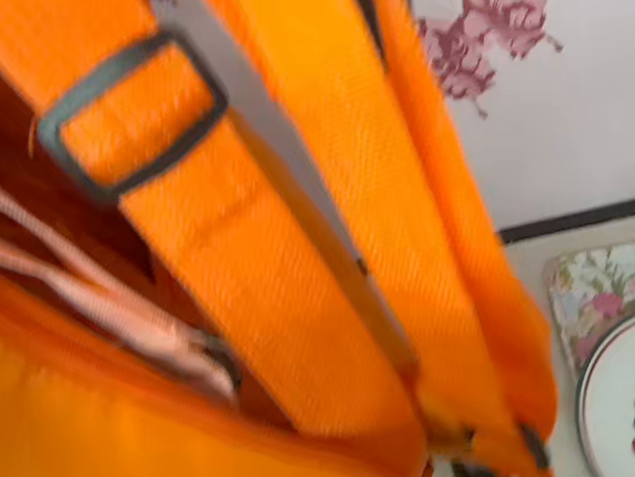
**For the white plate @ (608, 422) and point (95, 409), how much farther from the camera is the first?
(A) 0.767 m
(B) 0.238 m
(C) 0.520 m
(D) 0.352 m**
(B)

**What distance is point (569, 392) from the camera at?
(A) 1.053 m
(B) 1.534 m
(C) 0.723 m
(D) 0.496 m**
(D)

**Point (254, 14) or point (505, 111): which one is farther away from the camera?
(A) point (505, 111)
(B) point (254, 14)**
(A)

